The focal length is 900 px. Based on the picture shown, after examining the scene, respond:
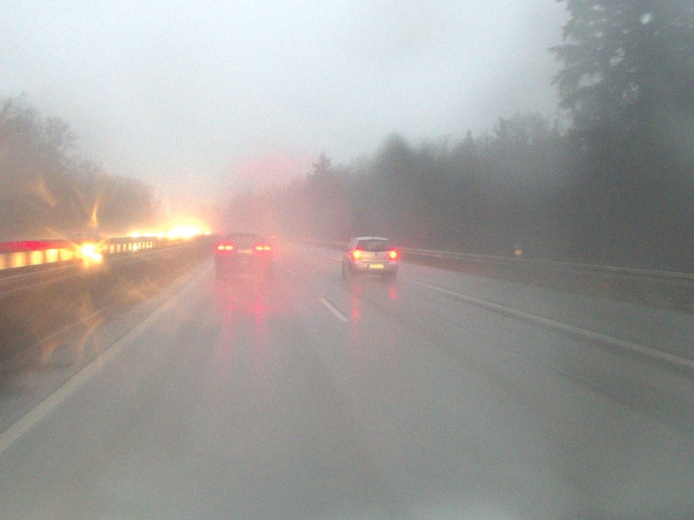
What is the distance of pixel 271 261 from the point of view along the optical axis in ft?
89.6

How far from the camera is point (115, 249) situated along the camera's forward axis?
26.3m

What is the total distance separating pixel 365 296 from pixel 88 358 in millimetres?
19150

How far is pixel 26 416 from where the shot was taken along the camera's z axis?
7.27 meters

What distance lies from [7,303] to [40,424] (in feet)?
16.0

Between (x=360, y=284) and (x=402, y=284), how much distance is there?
4.52 ft

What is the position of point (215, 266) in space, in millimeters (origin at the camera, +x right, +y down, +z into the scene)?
(-4005, 183, 27228)

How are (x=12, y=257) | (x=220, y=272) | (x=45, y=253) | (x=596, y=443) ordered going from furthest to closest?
(x=220, y=272) > (x=45, y=253) > (x=12, y=257) > (x=596, y=443)

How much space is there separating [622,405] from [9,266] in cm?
1031

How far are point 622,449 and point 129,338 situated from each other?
26.7ft

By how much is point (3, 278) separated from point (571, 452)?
1066 centimetres

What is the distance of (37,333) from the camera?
444 inches

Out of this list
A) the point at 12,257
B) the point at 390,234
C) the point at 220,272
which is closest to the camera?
the point at 12,257

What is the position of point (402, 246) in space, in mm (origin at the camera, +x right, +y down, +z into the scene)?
(1801, -416, 29939)

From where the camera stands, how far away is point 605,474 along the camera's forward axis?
6.00 m

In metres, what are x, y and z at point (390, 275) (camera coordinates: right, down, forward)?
(1.40, 0.47, 29.77)

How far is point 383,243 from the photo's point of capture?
98.0 ft

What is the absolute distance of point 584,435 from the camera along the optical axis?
720 centimetres

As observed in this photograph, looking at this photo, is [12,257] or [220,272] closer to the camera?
[12,257]

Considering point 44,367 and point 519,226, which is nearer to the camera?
point 44,367

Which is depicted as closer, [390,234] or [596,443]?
[596,443]

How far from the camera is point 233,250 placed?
1069 inches

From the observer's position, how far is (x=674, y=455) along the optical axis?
6.74 metres
